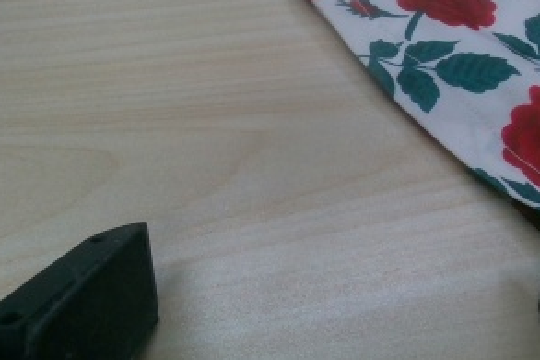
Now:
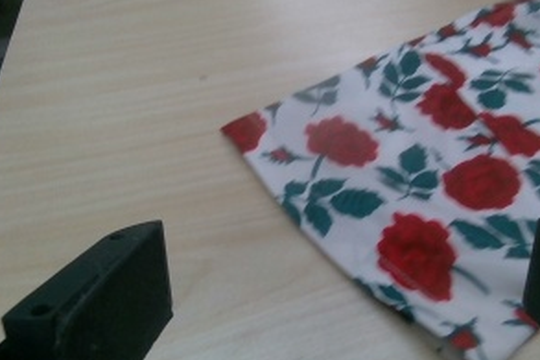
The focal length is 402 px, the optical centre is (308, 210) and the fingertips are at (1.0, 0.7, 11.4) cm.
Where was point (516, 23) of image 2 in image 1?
out of view
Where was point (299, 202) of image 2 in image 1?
[390, 66]
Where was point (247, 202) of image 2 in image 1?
[317, 63]
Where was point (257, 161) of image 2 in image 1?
[331, 10]
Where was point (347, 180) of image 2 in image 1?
[458, 42]
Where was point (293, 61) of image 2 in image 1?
out of view
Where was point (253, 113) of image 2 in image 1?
out of view
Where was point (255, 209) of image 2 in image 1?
[327, 73]
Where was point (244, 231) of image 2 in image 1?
[313, 98]
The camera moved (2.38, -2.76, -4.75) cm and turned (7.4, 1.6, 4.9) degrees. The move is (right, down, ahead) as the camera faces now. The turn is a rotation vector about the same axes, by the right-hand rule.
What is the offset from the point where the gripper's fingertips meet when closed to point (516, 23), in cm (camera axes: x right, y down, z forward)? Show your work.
In image 1: out of view, so can't triangulate
Depth by eye ~ 25.3 cm
Right of the camera ~ 13.3 cm
Down from the camera ~ -12.0 cm
From the fingertips = (right, down, depth) - fingertips = (13.3, -12.0, 25.3) - (1.0, 0.7, 11.4) = (12.3, -12.7, 13.9) cm
Between the fingers? no
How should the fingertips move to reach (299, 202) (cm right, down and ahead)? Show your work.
In image 1: (390, 66)
Lens distortion: small
With the camera's turn undone = (390, 66) rotated by (-7.4, -1.6, -4.9) degrees = (366, 117)
Shift in y = 117 - 202 = -85 px
Pixels from centre = 117 - 210 = -93 px
Depth = (focal length * move down - pixels from centre * move ahead) / shift = (402 * (-2.76) - (-93) * (-4.75)) / (-85) = (-1109.52 - 441.75) / (-85) = -1551.27 / (-85) = 18.3 cm
Right of the camera = (x - centre x) * depth / focal length = (299 - 308) * 18.3 / 402 = -0.4 cm
Down from the camera = (y - centre y) * depth / focal length = (202 - 210) * 18.3 / 402 = -0.4 cm
From the fingertips = (right, down, depth) - fingertips = (-0.4, -0.4, 18.3) - (1.0, 0.7, 11.4) = (-1.4, -1.1, 6.9) cm
Between the fingers? no
